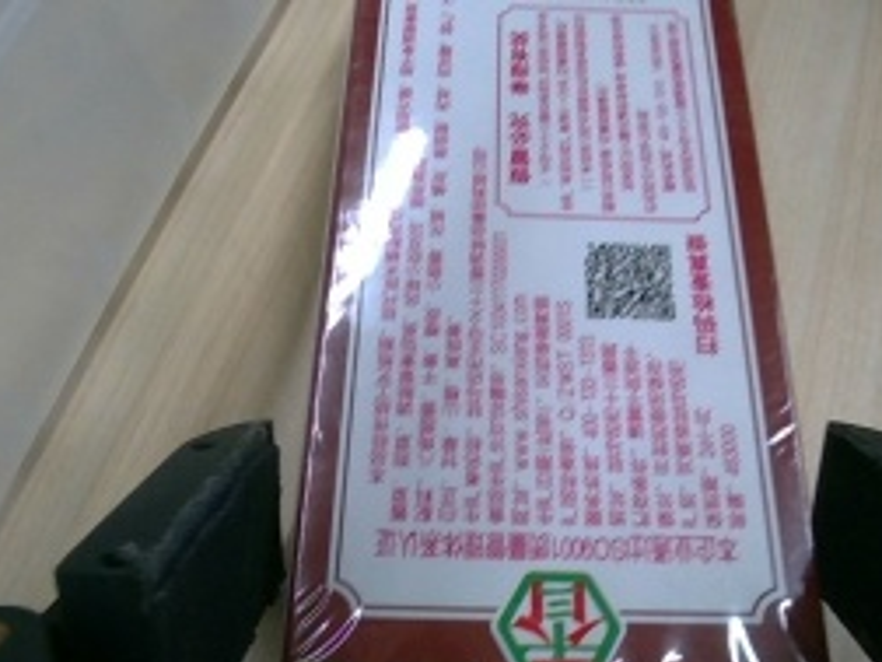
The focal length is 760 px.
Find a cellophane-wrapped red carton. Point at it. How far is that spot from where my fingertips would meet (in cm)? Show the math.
Where the fingertips would meet: at (544, 471), depth ≈ 11.4 cm
Cellophane-wrapped red carton: at (561, 352), depth ≈ 9.3 cm
Ahead = object depth - fingertip depth = 9.3 - 11.4 = -2.1 cm
Right of the fingertips ≈ 0.0 cm
Down from the fingertips ≈ -1.6 cm
Total distance = √(ahead² + right² + down²) = √((-2.1)² + 0.0² + (-1.6)²) = 2.6 cm
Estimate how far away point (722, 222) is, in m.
0.101
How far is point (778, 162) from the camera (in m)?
0.136
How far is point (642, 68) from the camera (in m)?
0.110
